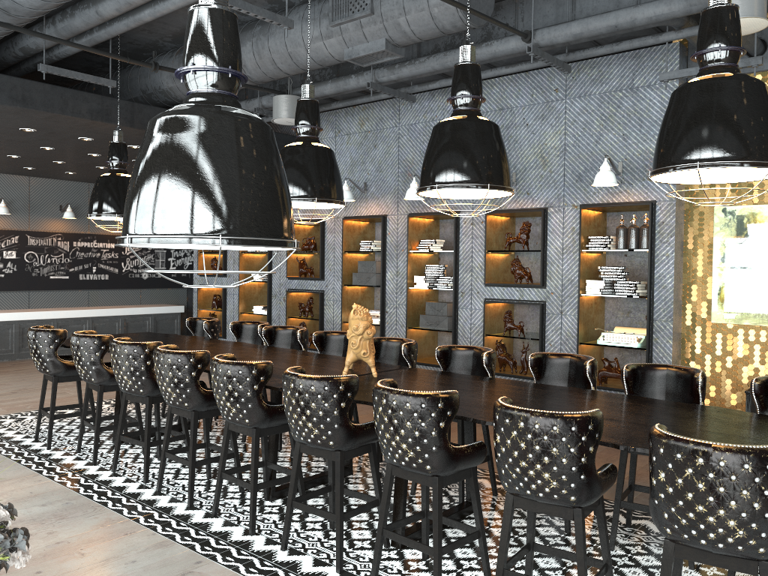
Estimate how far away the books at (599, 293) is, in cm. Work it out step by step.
Edges: (584, 293), (614, 293)
True size: about 30.5 cm
Size in the image = 614 - 584 = 30 px
Focal length: about 670 px
Depth = focal length * true size / size in the image = 670 * 30.5 / 30 = 681.2 cm
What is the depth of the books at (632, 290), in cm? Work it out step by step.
Edges: (614, 291), (647, 291)
True size: about 31.7 cm
Size in the image = 647 - 614 = 33 px
Depth = focal length * true size / size in the image = 670 * 31.7 / 33 = 643.6 cm
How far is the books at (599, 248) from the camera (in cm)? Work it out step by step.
Edges: (586, 249), (616, 248)
True size: about 29.9 cm
Size in the image = sqrt((616 - 586)^2 + (249 - 248)^2) = 30 px
Depth = focal length * true size / size in the image = 670 * 29.9 / 30 = 667.8 cm
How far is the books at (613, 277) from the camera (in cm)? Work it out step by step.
Edges: (600, 277), (626, 277)
True size: about 25.8 cm
Size in the image = 626 - 600 = 26 px
Depth = focal length * true size / size in the image = 670 * 25.8 / 26 = 664.8 cm
